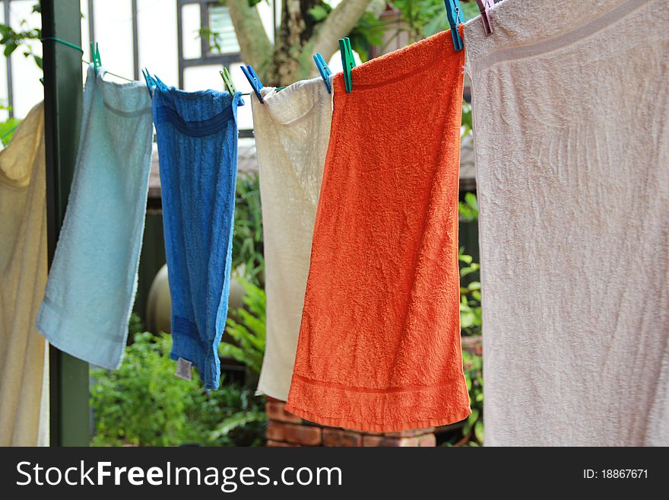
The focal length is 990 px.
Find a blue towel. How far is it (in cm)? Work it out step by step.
Pixel: (197, 218)
Edges: (194, 92), (206, 386)
Size in the image = √((206 - 194)² + (386 - 92)²) = 294 px
True size ≈ 51.1 cm
Distance from the camera = focal length × true size / size in the image = 990 × 51.1 / 294 = 172.1 cm
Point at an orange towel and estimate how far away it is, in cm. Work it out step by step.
Pixel: (386, 250)
Edges: (371, 430), (410, 46)
Size in the image = √((410 - 371)² + (430 - 46)²) = 386 px
True size ≈ 56.7 cm
Distance from the camera = focal length × true size / size in the image = 990 × 56.7 / 386 = 145.4 cm
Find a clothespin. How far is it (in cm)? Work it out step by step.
Pixel: (347, 62)
Edges: (344, 38), (349, 93)
Size in the image = √((349 - 344)² + (93 - 38)²) = 55 px
True size ≈ 8.4 cm
Distance from the camera = focal length × true size / size in the image = 990 × 8.4 / 55 = 151.2 cm
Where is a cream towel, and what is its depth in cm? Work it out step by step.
Pixel: (288, 211)
Edges: (277, 398), (297, 83)
Size in the image = √((297 - 277)² + (398 - 83)²) = 316 px
True size ≈ 54.4 cm
Distance from the camera = focal length × true size / size in the image = 990 × 54.4 / 316 = 170.4 cm
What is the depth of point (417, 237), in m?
1.430
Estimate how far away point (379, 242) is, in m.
1.473
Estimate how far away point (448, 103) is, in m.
1.416
